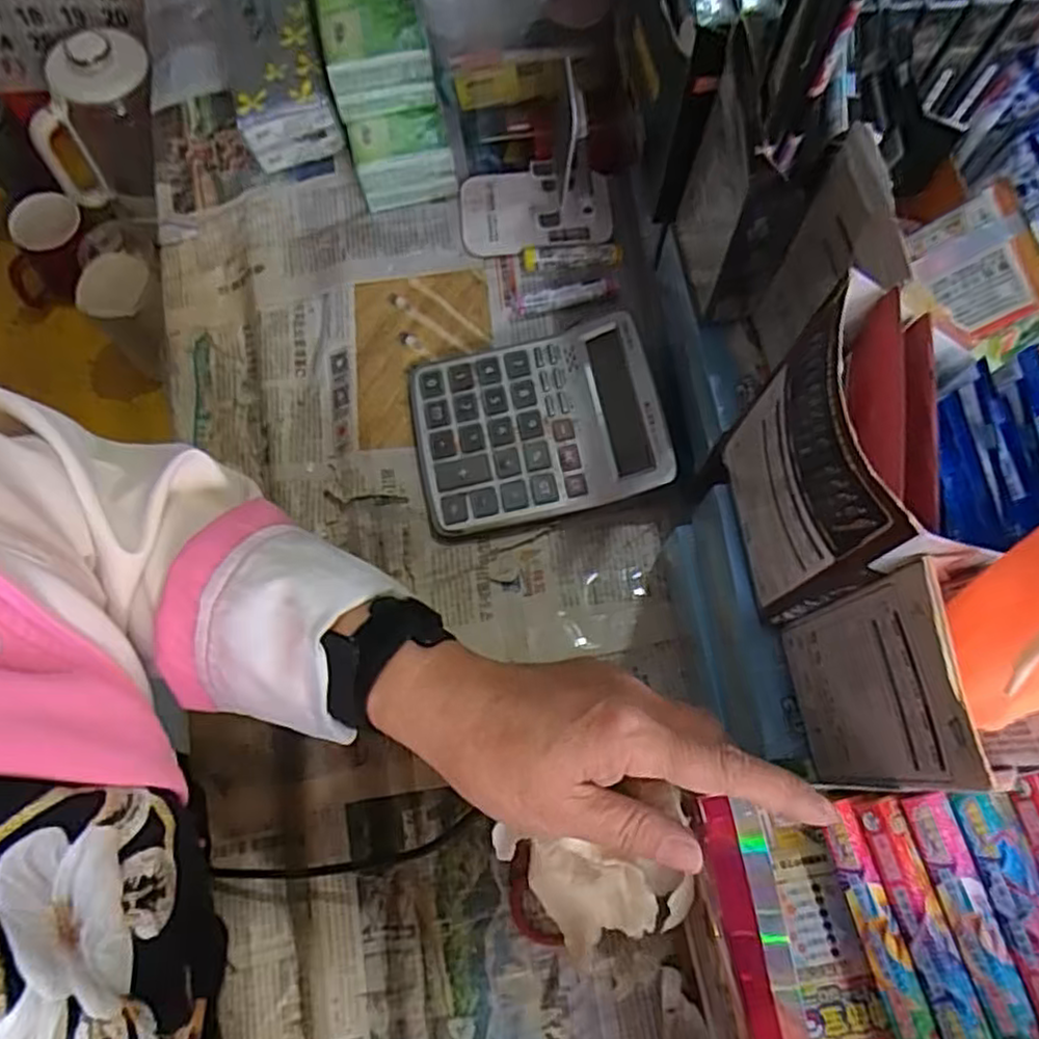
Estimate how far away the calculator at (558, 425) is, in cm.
50.7
